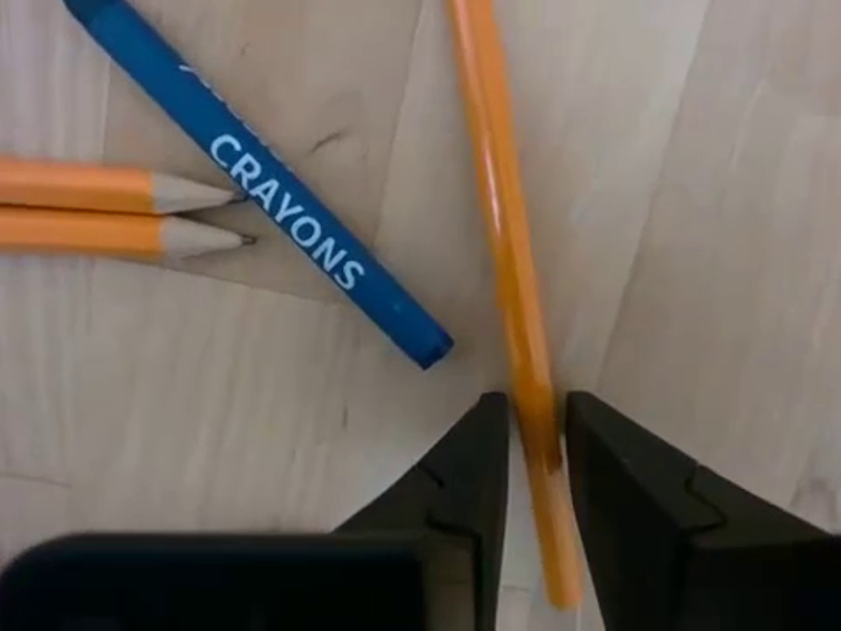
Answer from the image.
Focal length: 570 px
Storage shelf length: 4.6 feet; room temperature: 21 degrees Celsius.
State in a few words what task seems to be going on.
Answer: Picking up a pencil
Please say whether the blue crayon at (265, 184) lies to the right of the robot's hand. Return JSON.
Answer: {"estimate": false}
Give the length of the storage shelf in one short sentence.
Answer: The storage shelf is 4.6 feet long.
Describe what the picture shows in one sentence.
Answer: A black gripper is positioned around an orange pencil-like stick on a light wooden surface, with a blue crayon and two sharpened orange pencils lying to the left.
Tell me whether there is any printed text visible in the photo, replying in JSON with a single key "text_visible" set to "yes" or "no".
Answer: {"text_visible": "yes"}
distance from fingertips to the orange pencil at (507, 263)? Measure in centimetres. Return JSON.
Answer: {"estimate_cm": 3.2}
Should the gripper go up or down in the onboard camera view so it's aimed squarely at the blue crayon at (265, 184)? Return JSON.
Answer: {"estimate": "up"}
